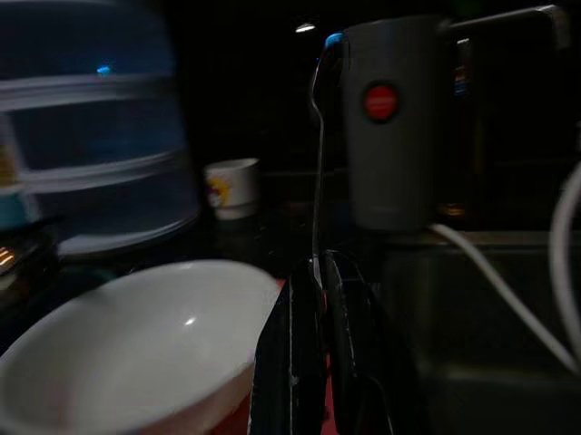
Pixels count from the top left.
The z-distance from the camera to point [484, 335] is forty-six centimetres.
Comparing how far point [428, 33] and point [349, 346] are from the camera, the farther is point [428, 33].
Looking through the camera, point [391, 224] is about forty-seven centimetres away.
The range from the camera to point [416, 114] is forty-two centimetres.
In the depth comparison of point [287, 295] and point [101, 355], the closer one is point [287, 295].
